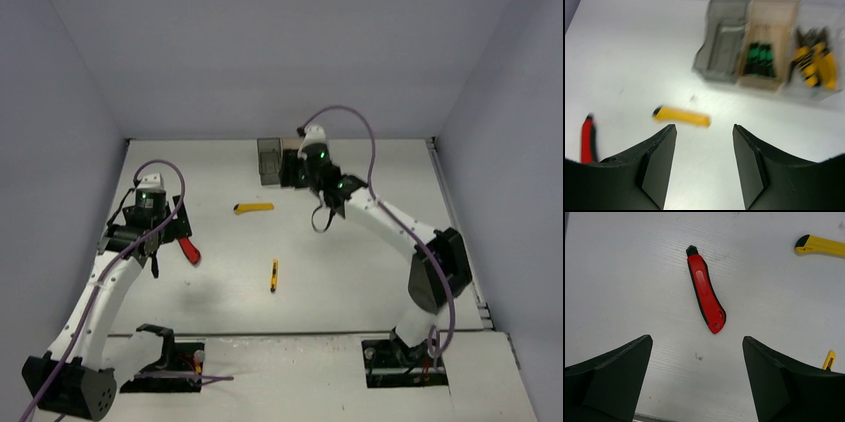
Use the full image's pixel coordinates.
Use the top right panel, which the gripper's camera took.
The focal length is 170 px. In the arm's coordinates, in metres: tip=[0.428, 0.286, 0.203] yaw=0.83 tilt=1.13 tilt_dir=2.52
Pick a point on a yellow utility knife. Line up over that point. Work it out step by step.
Yellow utility knife: at (681, 116)
Going straight down, the gripper lands at: (729, 140)
Offset right in the image: about -0.098 m
Offset up in the image: about 0.050 m
Image right, in the arm's axes = (cos(yaw), sin(yaw)) = (cos(0.83), sin(0.83)) = (0.675, 0.738)
Image up, in the arm's axes = (-sin(yaw), cos(yaw)) = (-0.738, 0.675)
Move = offset right * image right + offset up * image up = -0.098 * (0.675, 0.738) + 0.050 * (-0.738, 0.675) = (-0.103, -0.039) m
New position = tip + move = (0.428, 0.286) + (-0.103, -0.039) = (0.325, 0.247) m
Distance to move = sqrt((-0.103)^2 + (-0.039)^2) = 0.110 m
Lined up before the move (within 0.02 m)? 0.110 >= 0.02, so no
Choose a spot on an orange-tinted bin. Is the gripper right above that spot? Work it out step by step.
Orange-tinted bin: at (772, 17)
Going straight down, the gripper lands at: (729, 140)
Offset right in the image: about 0.101 m
Offset up in the image: about 0.243 m
Image right, in the arm's axes = (cos(yaw), sin(yaw)) = (cos(0.83), sin(0.83)) = (0.675, 0.738)
Image up, in the arm's axes = (-sin(yaw), cos(yaw)) = (-0.738, 0.675)
Move = offset right * image right + offset up * image up = 0.101 * (0.675, 0.738) + 0.243 * (-0.738, 0.675) = (-0.111, 0.239) m
New position = tip + move = (0.428, 0.286) + (-0.111, 0.239) = (0.317, 0.525) m
Distance to move = sqrt((-0.111)^2 + 0.239^2) = 0.264 m
Lined up (within 0.02 m)? 0.264 >= 0.02, so no
